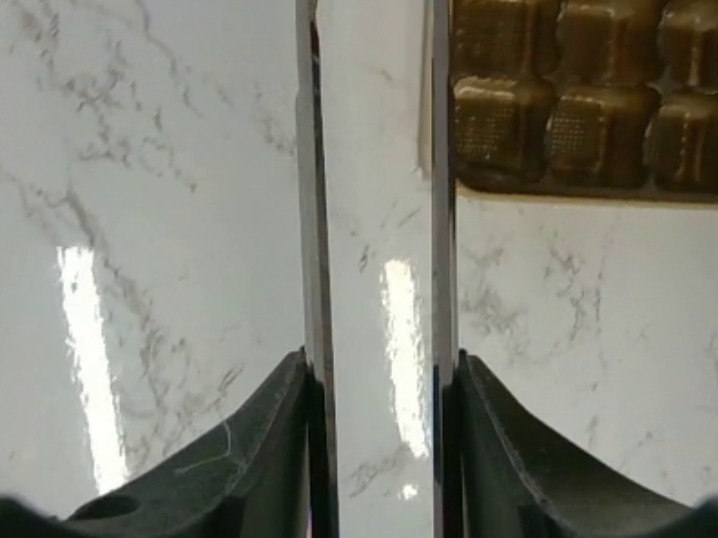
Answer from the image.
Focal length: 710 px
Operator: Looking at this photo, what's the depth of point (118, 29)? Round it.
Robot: roughly 0.32 metres
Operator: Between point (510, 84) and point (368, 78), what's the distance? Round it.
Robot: roughly 0.07 metres
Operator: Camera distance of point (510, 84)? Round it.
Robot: roughly 0.29 metres
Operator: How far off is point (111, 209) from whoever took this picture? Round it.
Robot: roughly 0.33 metres
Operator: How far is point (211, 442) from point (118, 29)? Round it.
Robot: roughly 0.27 metres
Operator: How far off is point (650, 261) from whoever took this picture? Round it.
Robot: roughly 0.35 metres
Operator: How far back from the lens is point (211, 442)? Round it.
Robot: roughly 0.10 metres
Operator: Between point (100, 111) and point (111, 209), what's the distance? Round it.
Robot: roughly 0.04 metres
